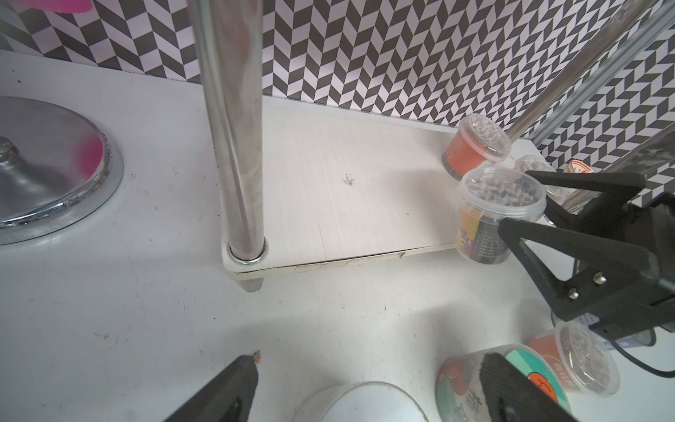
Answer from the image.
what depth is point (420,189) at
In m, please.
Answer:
0.318 m.
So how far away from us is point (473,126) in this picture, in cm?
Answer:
It's 32.0 cm away.
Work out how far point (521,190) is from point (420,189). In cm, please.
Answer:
~13.1 cm
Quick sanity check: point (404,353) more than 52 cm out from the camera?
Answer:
No
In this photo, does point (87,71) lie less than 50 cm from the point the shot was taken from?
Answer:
Yes
